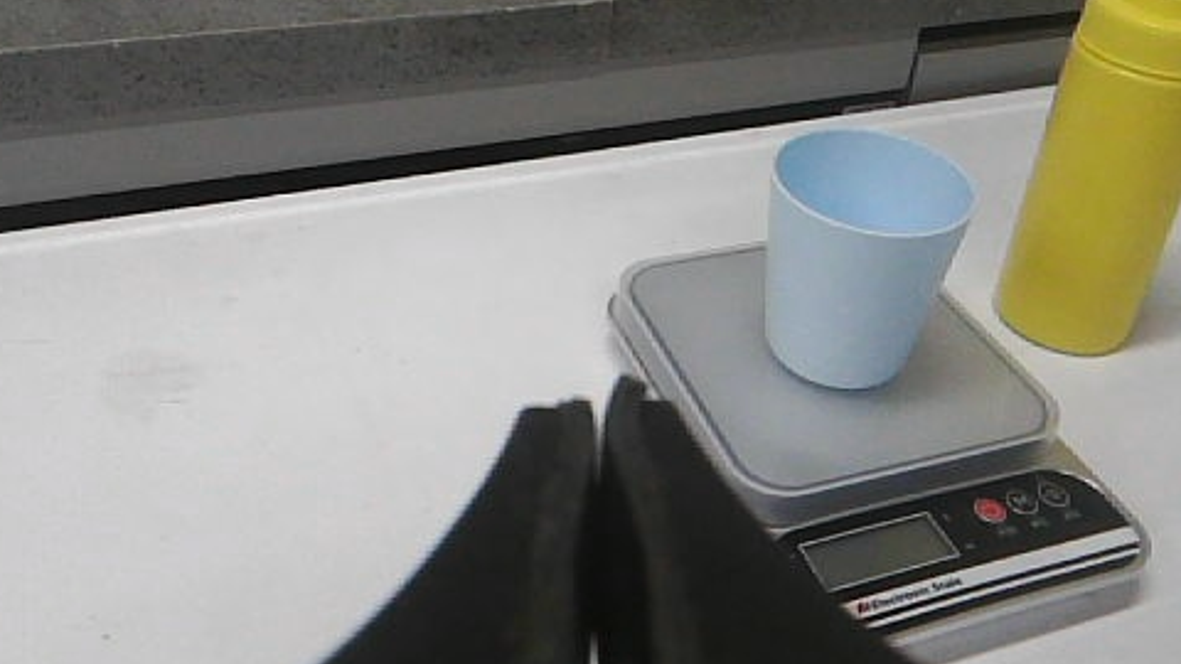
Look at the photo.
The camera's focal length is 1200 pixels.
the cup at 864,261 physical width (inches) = 2.7
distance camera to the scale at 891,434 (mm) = 458
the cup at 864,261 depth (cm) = 42.9
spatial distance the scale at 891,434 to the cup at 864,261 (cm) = 7.4
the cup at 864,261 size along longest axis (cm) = 10.2
